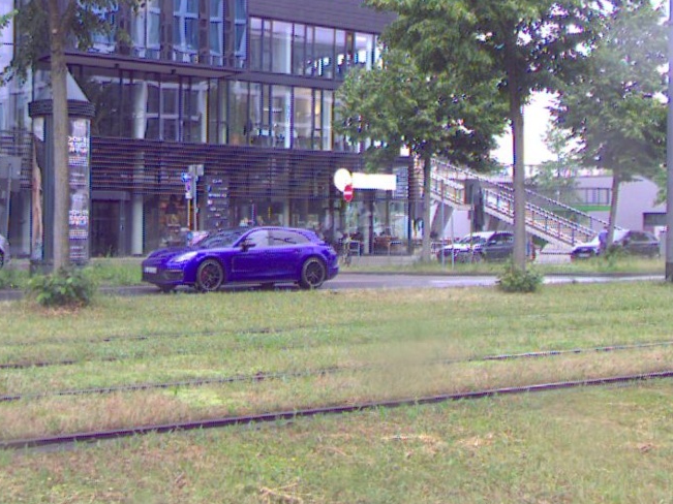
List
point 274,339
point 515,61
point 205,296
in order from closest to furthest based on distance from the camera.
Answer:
1. point 274,339
2. point 205,296
3. point 515,61

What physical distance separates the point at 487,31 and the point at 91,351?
567 inches

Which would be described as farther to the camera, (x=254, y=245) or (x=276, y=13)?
(x=276, y=13)

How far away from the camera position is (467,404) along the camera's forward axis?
7.90 m

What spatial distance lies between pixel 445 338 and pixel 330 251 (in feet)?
43.2

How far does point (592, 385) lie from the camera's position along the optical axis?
356 inches

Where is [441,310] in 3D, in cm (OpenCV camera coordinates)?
(146, 81, 1540)

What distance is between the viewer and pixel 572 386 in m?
8.92

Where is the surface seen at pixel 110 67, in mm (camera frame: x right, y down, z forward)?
(-10242, -8104, 45219)

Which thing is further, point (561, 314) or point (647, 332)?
point (561, 314)

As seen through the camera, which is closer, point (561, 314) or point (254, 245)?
point (561, 314)

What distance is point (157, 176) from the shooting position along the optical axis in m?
52.6

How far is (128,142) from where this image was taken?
43.4 meters

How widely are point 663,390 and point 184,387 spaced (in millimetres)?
3795

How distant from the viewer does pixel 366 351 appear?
10.5m

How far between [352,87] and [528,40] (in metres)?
15.3

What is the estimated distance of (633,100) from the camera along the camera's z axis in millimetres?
40836

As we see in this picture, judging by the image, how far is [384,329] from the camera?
1237cm

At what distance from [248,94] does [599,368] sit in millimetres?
44393

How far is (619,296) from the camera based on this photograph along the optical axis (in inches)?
735

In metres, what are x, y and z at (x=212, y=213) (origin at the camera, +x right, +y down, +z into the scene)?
(-5.60, -1.69, 45.92)

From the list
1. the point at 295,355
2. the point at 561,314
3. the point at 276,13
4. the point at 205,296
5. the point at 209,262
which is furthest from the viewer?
the point at 276,13

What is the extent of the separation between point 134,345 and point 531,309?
7.05 meters
